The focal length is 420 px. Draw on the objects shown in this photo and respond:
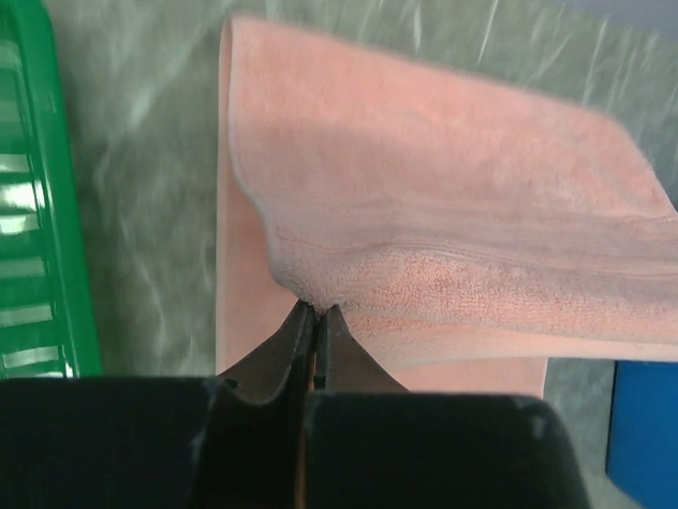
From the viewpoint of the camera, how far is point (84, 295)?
0.614ft

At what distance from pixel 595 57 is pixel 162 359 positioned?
478 mm

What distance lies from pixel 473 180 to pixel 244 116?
175mm

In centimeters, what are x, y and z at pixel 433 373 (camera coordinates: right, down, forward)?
(8.1, 10.1, 35.6)

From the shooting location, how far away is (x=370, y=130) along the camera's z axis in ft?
0.95

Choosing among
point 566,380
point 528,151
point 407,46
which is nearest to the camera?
point 407,46

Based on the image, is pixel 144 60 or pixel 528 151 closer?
pixel 144 60

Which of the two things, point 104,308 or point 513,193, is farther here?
point 513,193

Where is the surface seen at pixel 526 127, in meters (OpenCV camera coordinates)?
(0.160, -0.109, 0.358)

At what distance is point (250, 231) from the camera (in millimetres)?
271

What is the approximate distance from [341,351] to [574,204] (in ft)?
1.04

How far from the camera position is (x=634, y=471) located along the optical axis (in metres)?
0.51

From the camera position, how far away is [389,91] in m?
0.30

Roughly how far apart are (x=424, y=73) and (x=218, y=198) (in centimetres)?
18.2

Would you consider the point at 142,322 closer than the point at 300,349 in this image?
No

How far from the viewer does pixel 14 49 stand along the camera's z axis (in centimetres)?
19.5

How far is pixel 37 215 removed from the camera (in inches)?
8.39

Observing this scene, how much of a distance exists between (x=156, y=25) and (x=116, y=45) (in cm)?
2.5

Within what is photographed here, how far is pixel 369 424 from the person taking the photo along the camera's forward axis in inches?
1.25

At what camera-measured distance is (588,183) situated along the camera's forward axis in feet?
1.17

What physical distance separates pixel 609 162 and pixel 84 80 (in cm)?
41.4

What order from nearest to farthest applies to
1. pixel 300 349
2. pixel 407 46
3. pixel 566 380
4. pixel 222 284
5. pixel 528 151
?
pixel 300 349 < pixel 222 284 < pixel 407 46 < pixel 528 151 < pixel 566 380

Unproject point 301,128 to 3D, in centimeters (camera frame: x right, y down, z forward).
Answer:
(-2.4, -8.0, 26.7)
